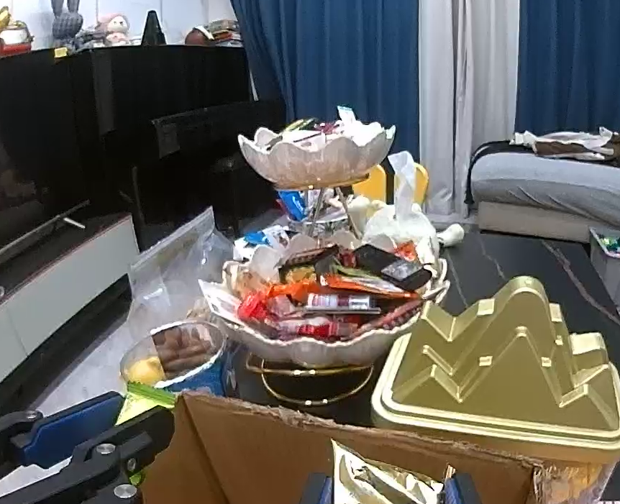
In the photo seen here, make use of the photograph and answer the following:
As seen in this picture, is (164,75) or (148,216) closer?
(148,216)

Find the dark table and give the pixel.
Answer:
(533, 272)

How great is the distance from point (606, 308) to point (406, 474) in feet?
2.190

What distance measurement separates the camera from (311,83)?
2517mm

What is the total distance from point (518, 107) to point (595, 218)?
1000 mm

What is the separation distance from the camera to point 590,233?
4.975 ft

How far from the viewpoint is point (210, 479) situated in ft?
0.980

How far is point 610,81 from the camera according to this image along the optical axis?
6.564ft

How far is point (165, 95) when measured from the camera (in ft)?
6.678

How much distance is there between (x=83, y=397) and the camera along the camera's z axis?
1237 millimetres

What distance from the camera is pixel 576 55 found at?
2.009 m

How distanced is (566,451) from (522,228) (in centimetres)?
160.4

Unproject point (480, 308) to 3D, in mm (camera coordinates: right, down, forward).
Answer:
(125, 39, 307)

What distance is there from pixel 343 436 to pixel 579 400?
0.174 metres

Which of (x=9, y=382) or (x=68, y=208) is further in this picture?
(x=68, y=208)

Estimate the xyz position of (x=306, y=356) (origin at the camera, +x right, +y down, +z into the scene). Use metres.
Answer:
(-0.004, 0.099, 0.413)

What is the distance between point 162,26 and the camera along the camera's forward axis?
2.313m

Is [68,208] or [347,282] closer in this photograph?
[347,282]

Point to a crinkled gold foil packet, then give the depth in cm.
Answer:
(387, 495), 11.1 cm
